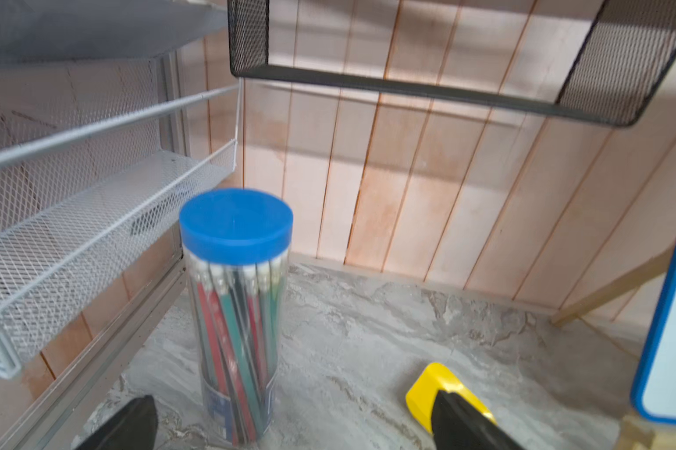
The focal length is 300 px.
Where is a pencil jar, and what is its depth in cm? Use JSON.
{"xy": [234, 316], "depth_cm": 17.9}
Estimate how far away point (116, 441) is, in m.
0.074
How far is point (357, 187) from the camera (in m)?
0.442
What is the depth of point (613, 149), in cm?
36.0
